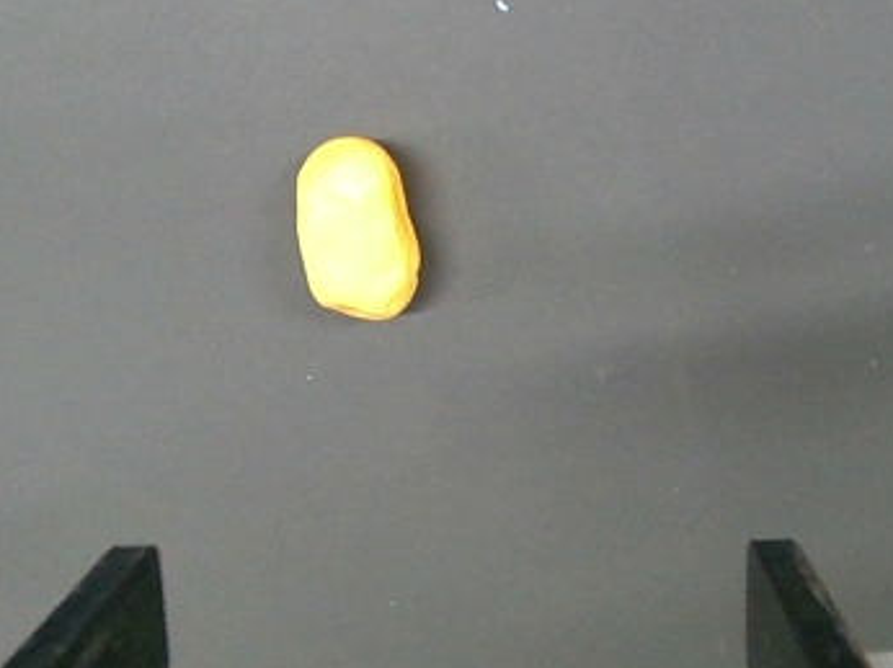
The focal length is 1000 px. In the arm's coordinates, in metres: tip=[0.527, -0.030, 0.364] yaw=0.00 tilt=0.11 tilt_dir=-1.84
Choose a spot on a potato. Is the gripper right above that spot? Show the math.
Potato: at (362, 228)
Going straight down, the gripper lands at: (522, 215)
Gap right in the picture ≈ -0.075 m
Gap up in the picture ≈ 0.003 m
Picture right, in the arm's axes = (cos(yaw), sin(yaw)) = (cos(0.00), sin(0.00)) = (1.000, 0.000)
Picture up, in the arm's axes = (-sin(yaw), cos(yaw)) = (0.000, 1.000)
Move = gap right · picture right + gap up · picture up = -0.075 · (1.000, 0.000) + 0.003 · (0.000, 1.000) = (-0.075, 0.003) m
Target = tip + move = (0.527, -0.030) + (-0.075, 0.003) = (0.452, -0.027) m
Length of the move = √((-0.075)² + 0.003²) = 0.075 m
Lined up (within 0.02 m)? 0.075 ≥ 0.02, so no
